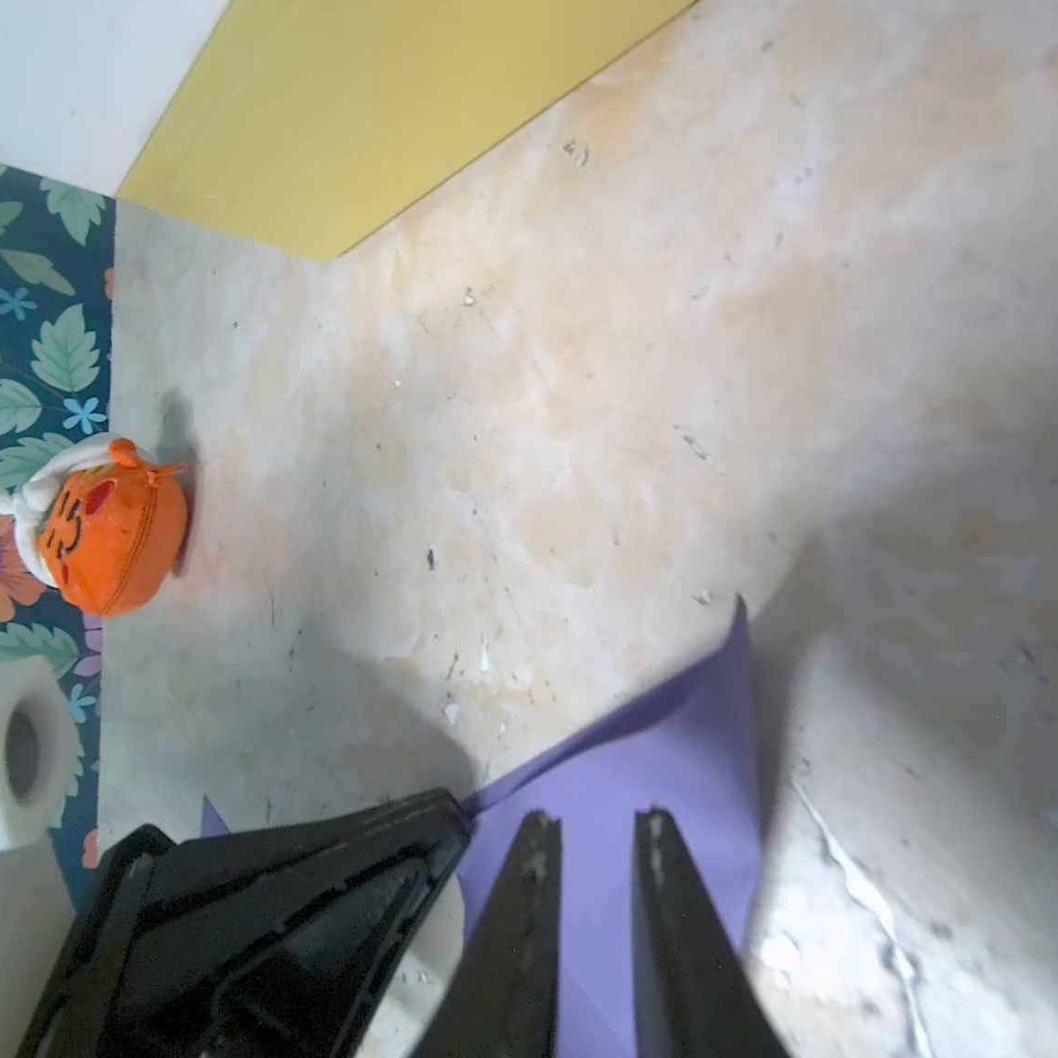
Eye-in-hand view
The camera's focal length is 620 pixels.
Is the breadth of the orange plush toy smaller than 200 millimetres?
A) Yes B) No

A) Yes

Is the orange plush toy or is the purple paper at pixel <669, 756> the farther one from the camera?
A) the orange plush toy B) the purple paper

A) the orange plush toy

